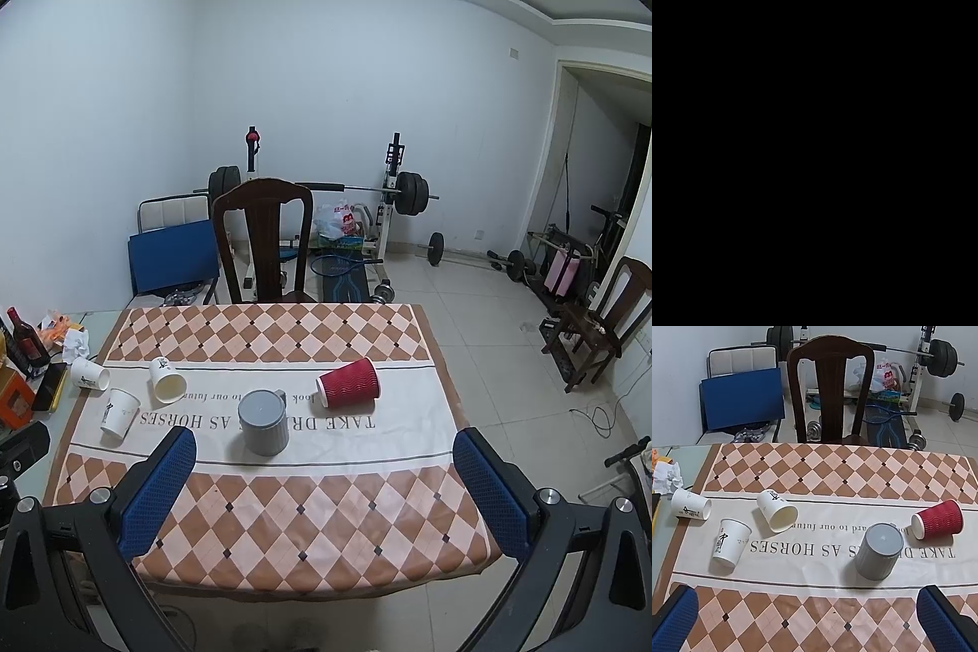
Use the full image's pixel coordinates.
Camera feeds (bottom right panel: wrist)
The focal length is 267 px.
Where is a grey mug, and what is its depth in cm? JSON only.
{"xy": [879, 551], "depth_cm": 47.0}
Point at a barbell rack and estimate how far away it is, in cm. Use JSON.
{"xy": [927, 354], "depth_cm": 172.6}
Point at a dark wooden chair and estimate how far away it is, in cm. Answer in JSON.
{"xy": [830, 384], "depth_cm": 116.2}
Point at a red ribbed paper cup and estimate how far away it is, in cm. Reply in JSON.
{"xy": [938, 519], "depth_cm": 55.3}
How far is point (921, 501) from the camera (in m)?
0.674
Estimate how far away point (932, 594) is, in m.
0.101
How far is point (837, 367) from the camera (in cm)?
111.9
